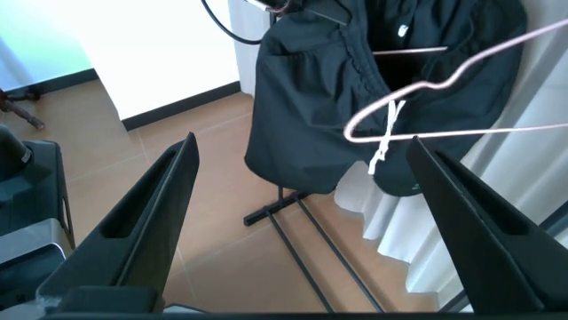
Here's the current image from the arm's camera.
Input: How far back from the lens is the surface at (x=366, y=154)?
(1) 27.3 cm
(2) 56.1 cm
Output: 2
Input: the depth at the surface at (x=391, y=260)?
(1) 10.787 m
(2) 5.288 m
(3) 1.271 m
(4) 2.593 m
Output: 3
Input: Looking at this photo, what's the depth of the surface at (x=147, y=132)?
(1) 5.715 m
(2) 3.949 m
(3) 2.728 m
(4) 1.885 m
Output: 4
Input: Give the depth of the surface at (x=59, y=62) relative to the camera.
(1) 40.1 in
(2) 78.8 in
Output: 2
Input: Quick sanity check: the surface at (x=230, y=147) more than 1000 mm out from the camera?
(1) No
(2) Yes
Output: 2
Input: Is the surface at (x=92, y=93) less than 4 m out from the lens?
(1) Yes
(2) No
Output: 1
